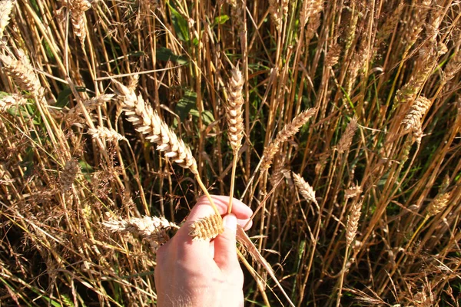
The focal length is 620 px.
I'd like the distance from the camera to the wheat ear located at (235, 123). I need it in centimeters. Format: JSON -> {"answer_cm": 35}
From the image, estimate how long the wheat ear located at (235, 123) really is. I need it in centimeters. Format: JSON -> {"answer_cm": 8}
